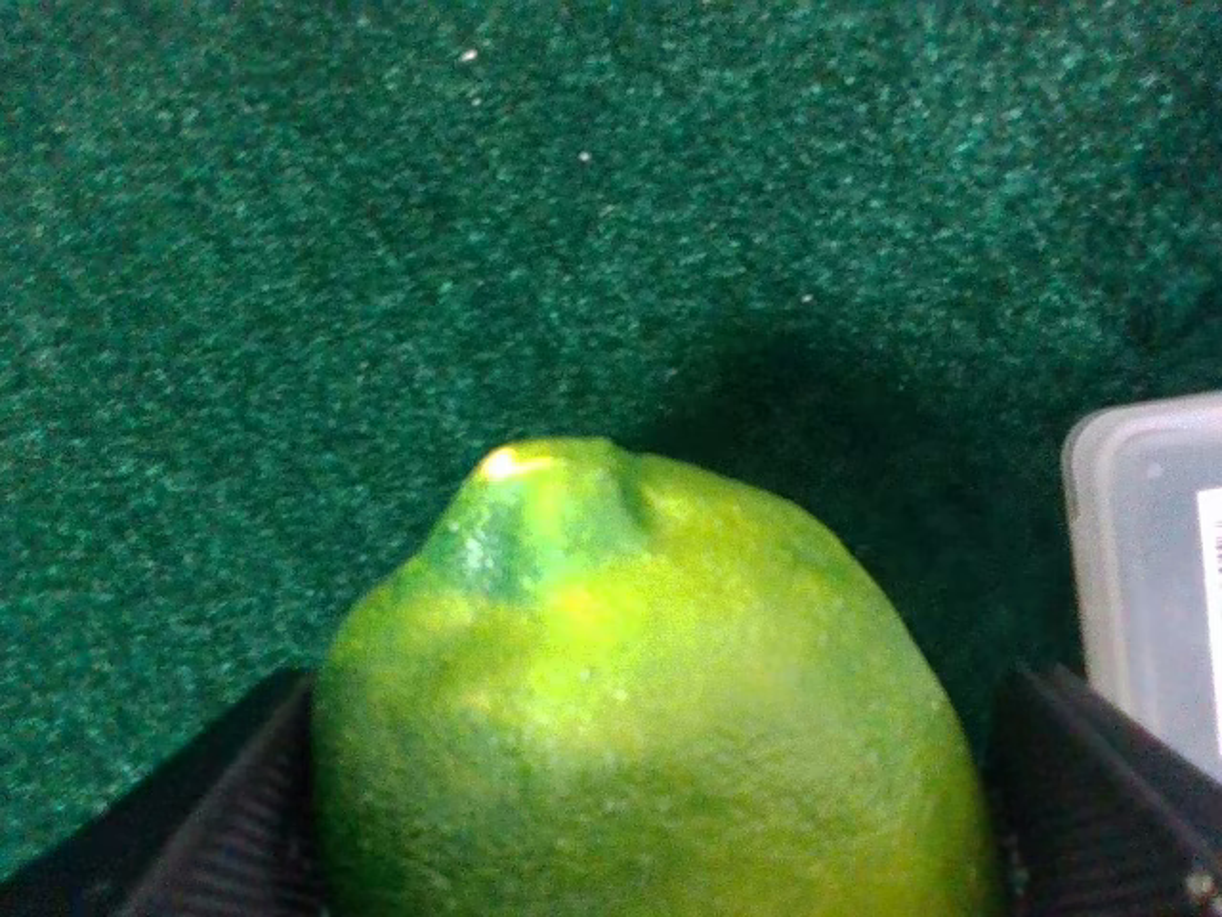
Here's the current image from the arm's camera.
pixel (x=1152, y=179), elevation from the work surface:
0.0 centimetres
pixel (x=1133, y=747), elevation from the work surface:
6.7 centimetres
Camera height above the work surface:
15.5 centimetres
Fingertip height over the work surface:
3.6 centimetres
